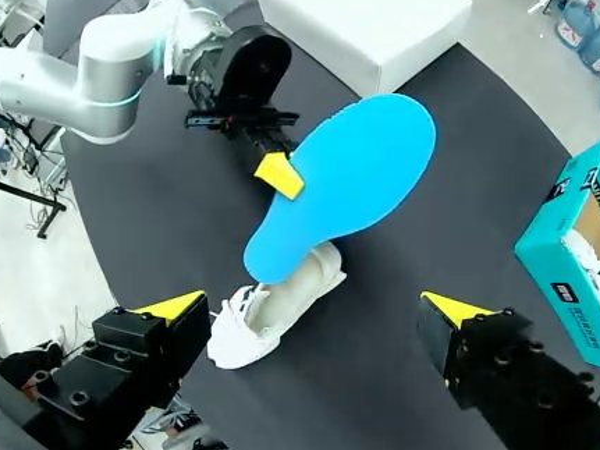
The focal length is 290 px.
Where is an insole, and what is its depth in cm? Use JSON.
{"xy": [359, 162], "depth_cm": 21.4}
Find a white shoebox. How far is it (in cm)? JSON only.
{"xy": [369, 14], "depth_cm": 45.2}
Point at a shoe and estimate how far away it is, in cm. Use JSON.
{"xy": [258, 315], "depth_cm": 38.7}
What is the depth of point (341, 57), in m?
0.500
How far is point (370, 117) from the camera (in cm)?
20.2
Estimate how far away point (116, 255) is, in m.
0.526
